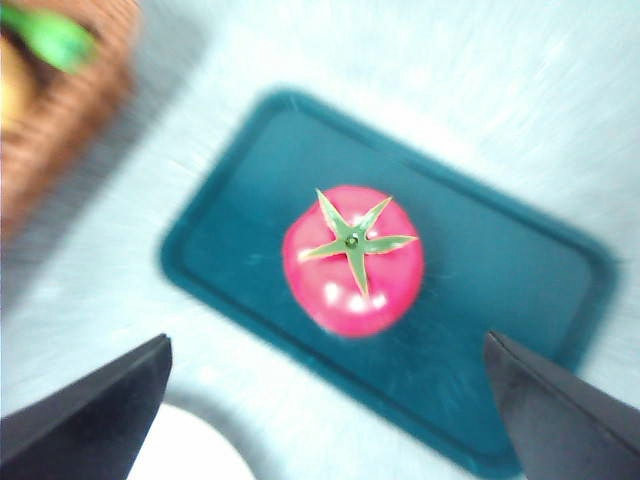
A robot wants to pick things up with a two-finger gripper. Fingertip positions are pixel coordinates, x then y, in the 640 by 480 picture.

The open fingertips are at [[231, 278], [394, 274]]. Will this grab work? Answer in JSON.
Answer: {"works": false, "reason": "finger_hits_object"}

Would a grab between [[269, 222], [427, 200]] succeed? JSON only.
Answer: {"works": false, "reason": "slips"}

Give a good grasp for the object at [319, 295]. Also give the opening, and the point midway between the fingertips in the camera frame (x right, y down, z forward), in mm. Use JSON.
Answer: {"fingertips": [[270, 270], [435, 257]], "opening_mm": 90, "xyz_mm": [13, 14, 246]}

